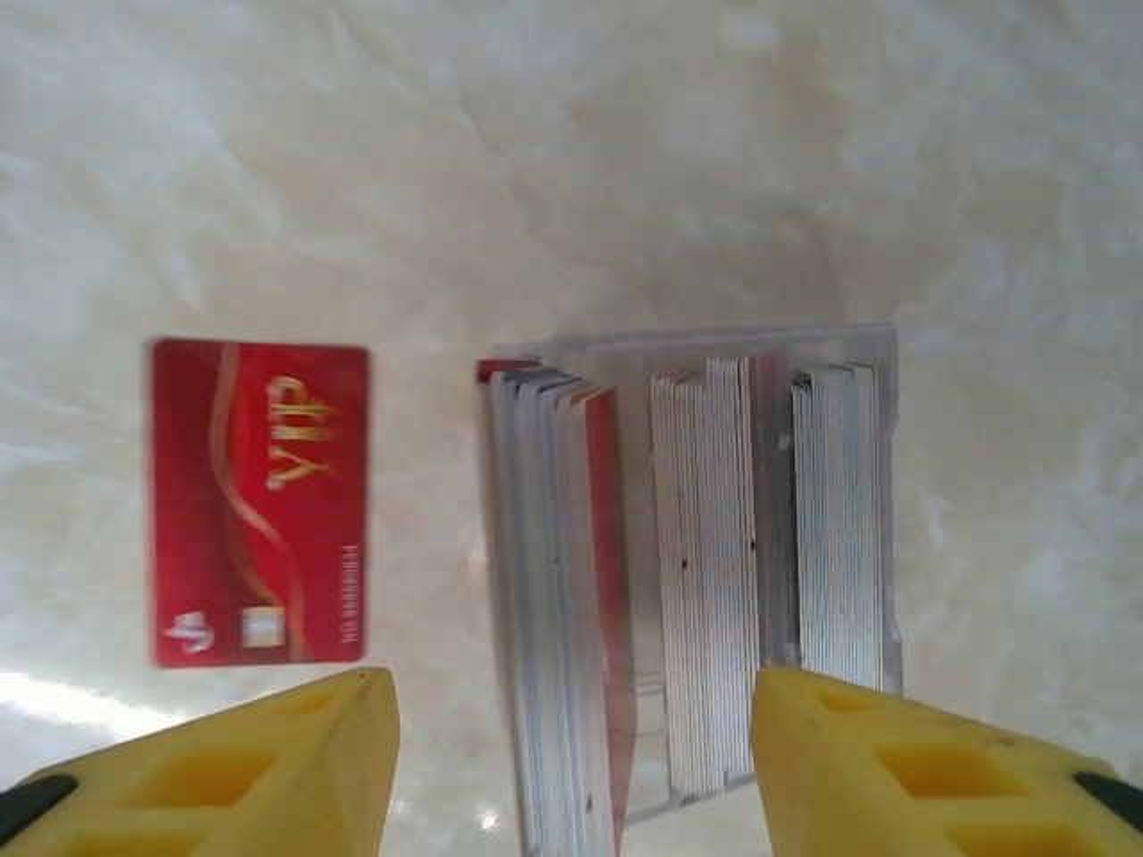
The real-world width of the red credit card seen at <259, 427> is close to 53 millimeters.
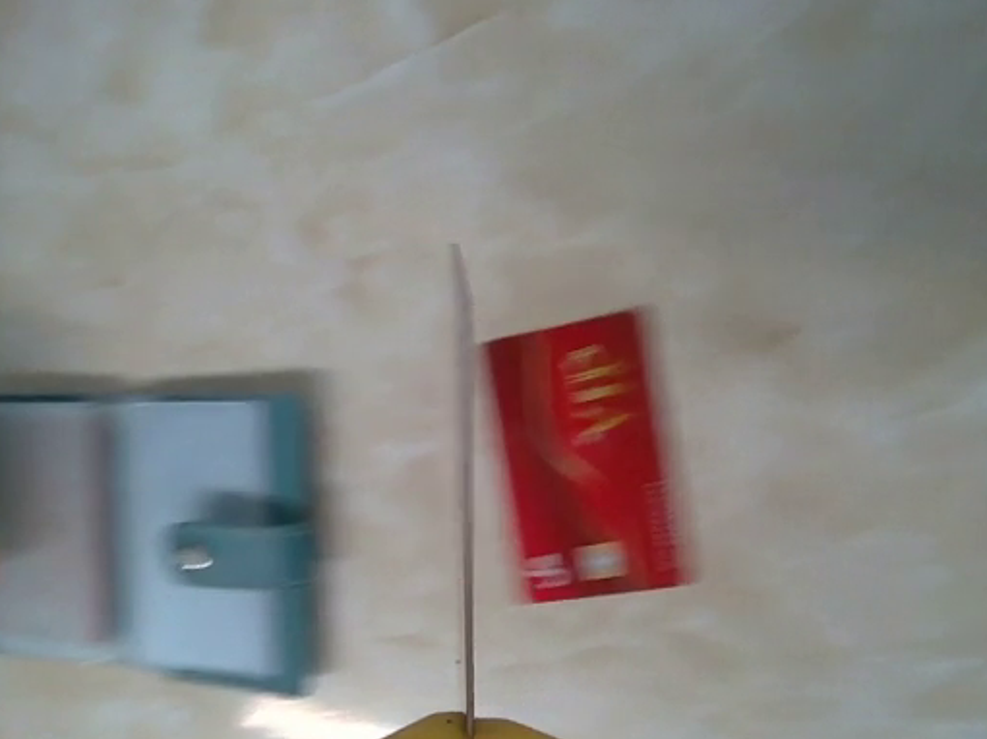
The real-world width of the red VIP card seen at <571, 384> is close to 48 millimeters.
